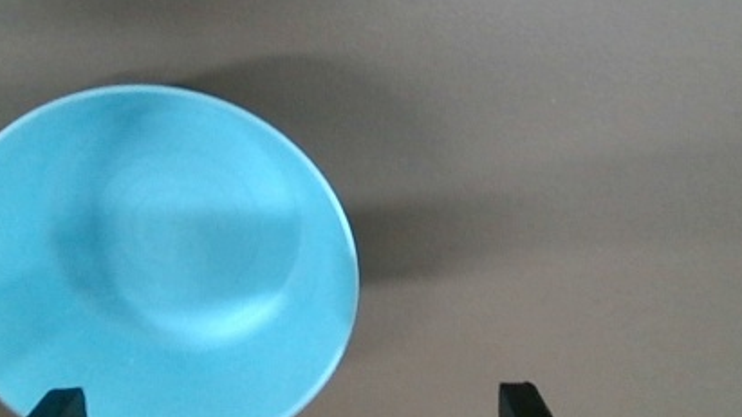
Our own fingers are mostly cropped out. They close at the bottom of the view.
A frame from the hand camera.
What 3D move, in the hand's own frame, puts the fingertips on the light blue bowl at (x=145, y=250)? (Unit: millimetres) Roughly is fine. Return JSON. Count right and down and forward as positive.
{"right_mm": -57, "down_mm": -14, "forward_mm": 83}
